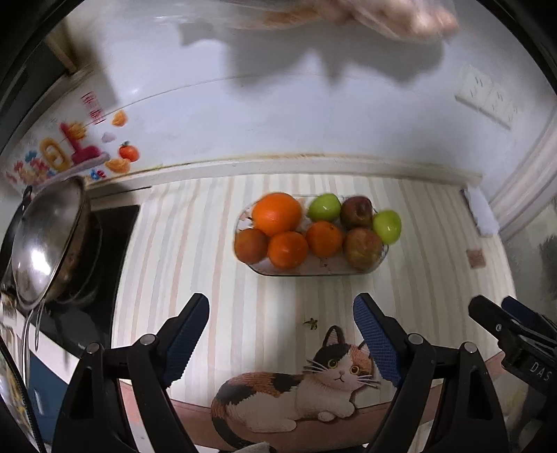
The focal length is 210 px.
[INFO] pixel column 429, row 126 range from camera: 331 mm
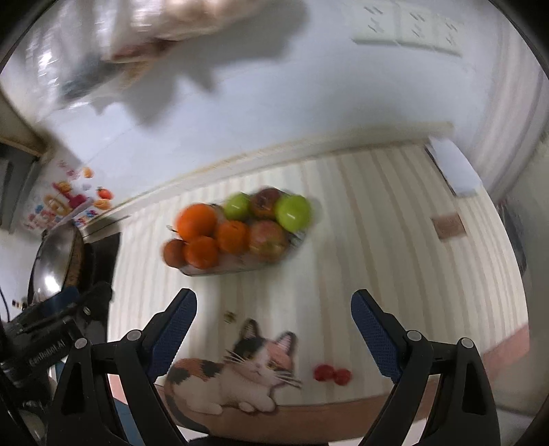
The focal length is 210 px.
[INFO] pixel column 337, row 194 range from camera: 394 mm
